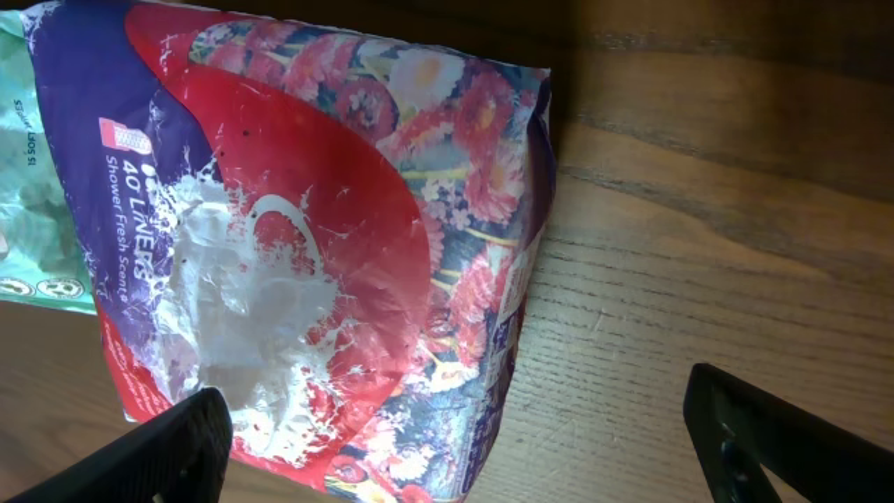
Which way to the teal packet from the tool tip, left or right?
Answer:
left
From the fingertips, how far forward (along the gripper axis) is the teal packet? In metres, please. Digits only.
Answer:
0.074
